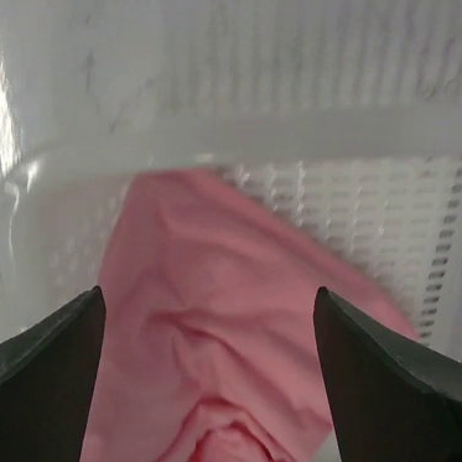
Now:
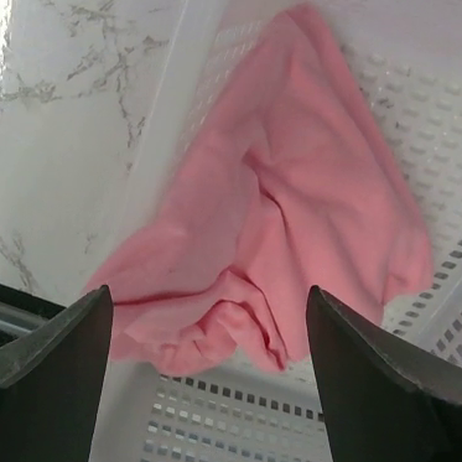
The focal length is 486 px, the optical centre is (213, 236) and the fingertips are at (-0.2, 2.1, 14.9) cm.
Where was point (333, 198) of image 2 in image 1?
[265, 310]
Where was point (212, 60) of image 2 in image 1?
[57, 277]
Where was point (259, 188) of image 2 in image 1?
[184, 336]
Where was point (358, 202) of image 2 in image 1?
[292, 303]
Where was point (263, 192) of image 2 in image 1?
[191, 334]
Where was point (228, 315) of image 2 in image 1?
[222, 439]
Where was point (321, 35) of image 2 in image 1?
[187, 175]
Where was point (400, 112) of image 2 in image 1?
[302, 200]
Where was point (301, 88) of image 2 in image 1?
[184, 231]
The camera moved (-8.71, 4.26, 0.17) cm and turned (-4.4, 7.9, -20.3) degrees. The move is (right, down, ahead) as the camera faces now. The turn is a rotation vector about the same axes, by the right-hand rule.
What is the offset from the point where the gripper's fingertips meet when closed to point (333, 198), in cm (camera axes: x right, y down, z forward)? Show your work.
Same point in image 1: (265, 310)
Lens distortion: small
Without the rotation = (265, 310) rotated by (4.4, -7.9, 20.3) degrees = (177, 274)
Shift in x = 177 − 333 = -156 px
Pixels from centre = 177 − 213 = -36 px
Depth = (focal length × move right − pixels from centre × move ahead) ÷ shift = (486 × (-8.71) − (-36) × 0.17) ÷ (-156) = (-4233.06 − (-6.12)) ÷ (-156) = -4226.94 ÷ (-156) = 27.1 cm
Right of the camera = (x − centre x) × depth ÷ focal length = (333 − 213) × 27.1 ÷ 486 = 6.7 cm
Down from the camera = (y − centre y) × depth ÷ focal length = (198 − 236) × 27.1 ÷ 486 = -2.1 cm
From the fingertips = (right, down, depth) − fingertips = (6.7, -2.1, 27.1) − (-0.2, 2.1, 14.9) = (6.9, -4.2, 12.2) cm
If I closed now, would that point be between the fingertips? no
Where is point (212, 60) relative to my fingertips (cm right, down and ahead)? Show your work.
Same point in image 1: (57, 277)
Lens distortion: small
Without the rotation = (57, 277) rotated by (4.4, -7.9, 20.3) degrees = (-18, 169)
Shift in x = -18 − 212 = -230 px
Pixels from centre = -18 − 213 = -231 px
Depth = (focal length × move right − pixels from centre × move ahead) ÷ shift = (486 × (-8.71) − (-231) × 0.17) ÷ (-230) = (-4233.06 − (-39.27)) ÷ (-230) = -4193.79 ÷ (-230) = 18.2 cm
Right of the camera = (x − centre x) × depth ÷ focal length = (212 − 213) × 18.2 ÷ 486 = 0.0 cm
Down from the camera = (y − centre y) × depth ÷ focal length = (60 − 236) × 18.2 ÷ 486 = -6.6 cm
From the fingertips = (right, down, depth) − fingertips = (0.0, -6.6, 18.2) − (-0.2, 2.1, 14.9) = (0.2, -8.7, 3.3) cm
If I closed now, would that point be between the fingertips? no
